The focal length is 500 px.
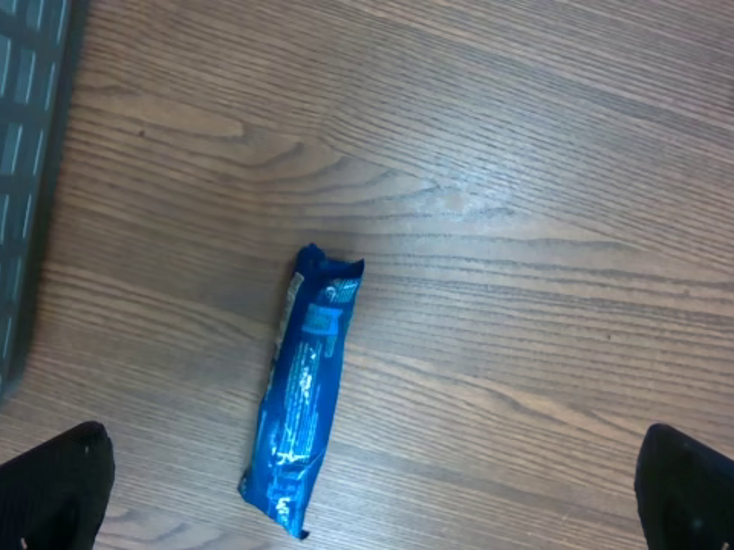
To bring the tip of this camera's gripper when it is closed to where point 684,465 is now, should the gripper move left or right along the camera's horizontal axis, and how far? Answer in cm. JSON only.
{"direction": "right", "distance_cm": 5.1}

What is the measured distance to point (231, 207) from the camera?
12.90 inches

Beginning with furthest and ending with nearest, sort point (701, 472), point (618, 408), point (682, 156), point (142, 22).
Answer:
point (618, 408) > point (682, 156) > point (142, 22) > point (701, 472)

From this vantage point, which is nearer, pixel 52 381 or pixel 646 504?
pixel 646 504

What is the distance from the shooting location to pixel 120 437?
0.35 meters

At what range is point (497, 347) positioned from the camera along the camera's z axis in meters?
0.35

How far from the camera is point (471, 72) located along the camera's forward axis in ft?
1.06

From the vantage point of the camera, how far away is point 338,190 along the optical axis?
329mm

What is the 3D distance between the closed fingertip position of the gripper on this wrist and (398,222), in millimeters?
249

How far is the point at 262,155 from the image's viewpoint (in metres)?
0.32

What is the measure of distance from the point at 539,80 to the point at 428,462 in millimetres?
275

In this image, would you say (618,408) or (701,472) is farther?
(618,408)

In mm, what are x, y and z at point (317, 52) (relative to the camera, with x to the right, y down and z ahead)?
(-32, -142, 316)

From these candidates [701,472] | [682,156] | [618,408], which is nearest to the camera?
[701,472]

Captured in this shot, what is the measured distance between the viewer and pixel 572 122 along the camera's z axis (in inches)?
12.96

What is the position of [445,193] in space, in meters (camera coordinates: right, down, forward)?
(0.053, -0.055, 0.332)

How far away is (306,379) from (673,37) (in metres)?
0.33

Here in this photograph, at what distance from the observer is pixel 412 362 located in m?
0.35

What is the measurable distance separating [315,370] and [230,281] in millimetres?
87

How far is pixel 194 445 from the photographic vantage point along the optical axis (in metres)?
0.35

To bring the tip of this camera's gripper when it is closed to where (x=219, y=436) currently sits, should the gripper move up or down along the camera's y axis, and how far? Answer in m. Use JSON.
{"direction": "down", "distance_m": 0.080}

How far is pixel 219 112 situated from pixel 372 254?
135 millimetres

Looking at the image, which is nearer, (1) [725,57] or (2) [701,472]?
(2) [701,472]

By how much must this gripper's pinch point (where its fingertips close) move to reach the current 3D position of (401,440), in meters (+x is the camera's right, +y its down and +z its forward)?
(0.026, 0.085, 0.262)

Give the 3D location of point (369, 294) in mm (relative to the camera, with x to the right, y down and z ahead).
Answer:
(2, 13, 340)

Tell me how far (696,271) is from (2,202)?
43.0 cm

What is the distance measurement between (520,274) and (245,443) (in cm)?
22.7
